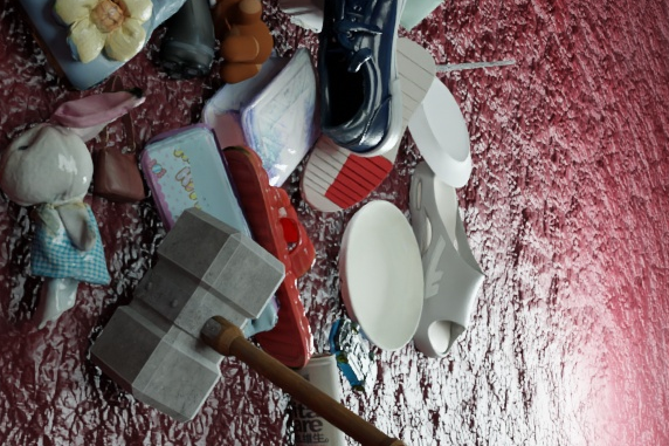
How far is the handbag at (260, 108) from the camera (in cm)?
115.4
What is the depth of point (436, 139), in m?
1.49
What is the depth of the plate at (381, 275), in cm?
131.4
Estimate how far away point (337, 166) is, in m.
1.24
